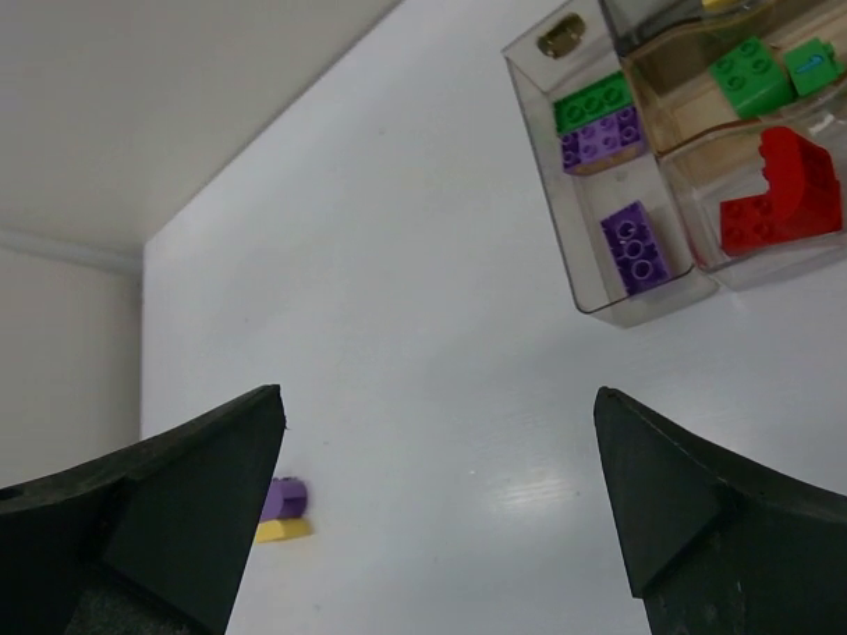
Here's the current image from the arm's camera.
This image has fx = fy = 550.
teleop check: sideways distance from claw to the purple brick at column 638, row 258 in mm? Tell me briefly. For the purple brick at column 638, row 258: 126 millimeters right.
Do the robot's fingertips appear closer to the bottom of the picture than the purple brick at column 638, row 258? Yes.
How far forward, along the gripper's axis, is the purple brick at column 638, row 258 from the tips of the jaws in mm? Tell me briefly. 195 millimeters.
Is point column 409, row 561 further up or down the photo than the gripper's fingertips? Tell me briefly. Point column 409, row 561 is further down in the photo.
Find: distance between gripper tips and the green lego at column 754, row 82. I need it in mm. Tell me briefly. Around 326 millimeters, I'd say.
